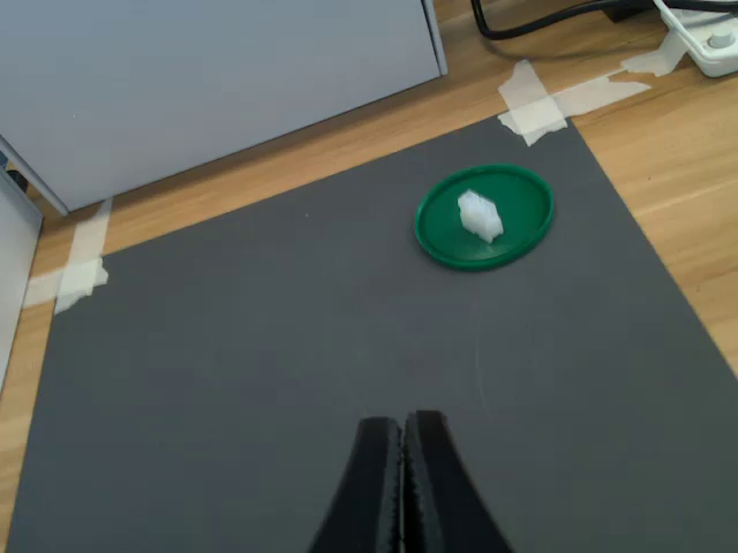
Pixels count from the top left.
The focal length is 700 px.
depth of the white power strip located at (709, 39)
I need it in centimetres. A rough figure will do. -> 47 cm
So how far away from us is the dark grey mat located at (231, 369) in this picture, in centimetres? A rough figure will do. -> 43 cm
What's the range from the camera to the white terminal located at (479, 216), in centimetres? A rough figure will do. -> 43 cm
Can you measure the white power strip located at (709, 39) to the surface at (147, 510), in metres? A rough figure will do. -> 0.46 m
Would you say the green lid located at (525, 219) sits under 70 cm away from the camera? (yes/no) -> yes
